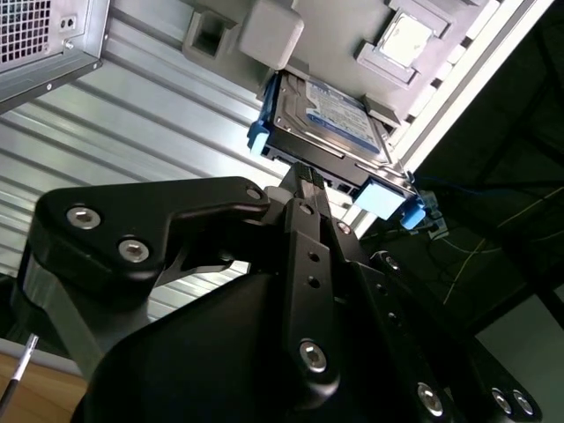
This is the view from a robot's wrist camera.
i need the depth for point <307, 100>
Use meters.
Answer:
0.255 m.
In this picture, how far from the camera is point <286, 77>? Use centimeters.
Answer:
It's 27.9 cm away.
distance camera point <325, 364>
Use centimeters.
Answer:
Point <325, 364> sits about 6.5 cm away.
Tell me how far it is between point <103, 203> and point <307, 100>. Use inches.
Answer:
That's roughly 7.9 in.
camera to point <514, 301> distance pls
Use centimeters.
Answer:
It's about 158.7 cm away.
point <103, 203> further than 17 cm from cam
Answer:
No
